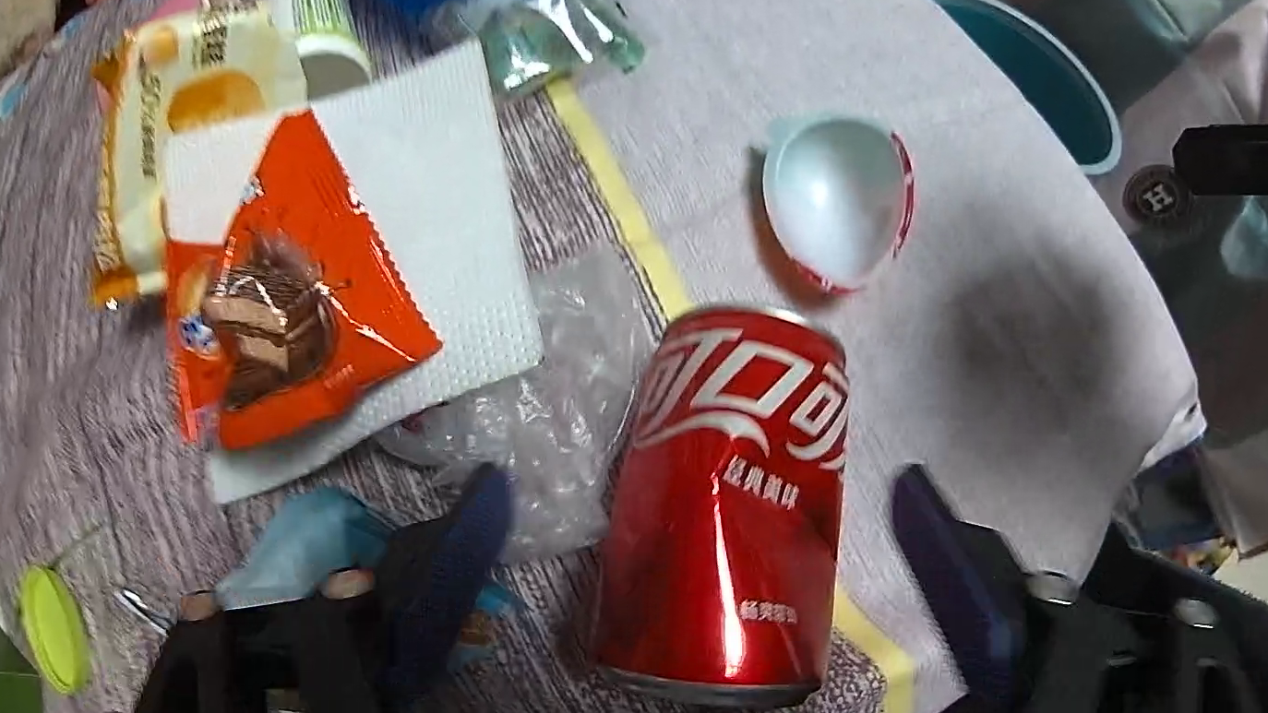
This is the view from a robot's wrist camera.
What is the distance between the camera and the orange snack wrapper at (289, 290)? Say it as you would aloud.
four inches
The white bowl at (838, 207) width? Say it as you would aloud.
two inches
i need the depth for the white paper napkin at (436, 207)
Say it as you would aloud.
six inches
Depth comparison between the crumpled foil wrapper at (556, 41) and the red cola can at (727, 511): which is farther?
the crumpled foil wrapper
